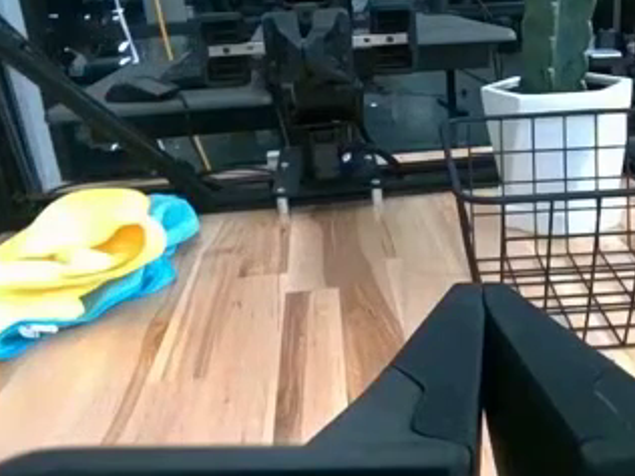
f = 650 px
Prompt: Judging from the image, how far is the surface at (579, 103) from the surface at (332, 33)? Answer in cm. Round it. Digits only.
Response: 23

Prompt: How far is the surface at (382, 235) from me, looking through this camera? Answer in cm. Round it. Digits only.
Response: 66

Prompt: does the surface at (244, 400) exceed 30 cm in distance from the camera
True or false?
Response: true

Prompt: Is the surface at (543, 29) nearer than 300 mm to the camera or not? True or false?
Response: false

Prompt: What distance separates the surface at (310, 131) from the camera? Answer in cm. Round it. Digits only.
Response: 74

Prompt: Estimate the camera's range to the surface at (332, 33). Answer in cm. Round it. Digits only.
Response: 54

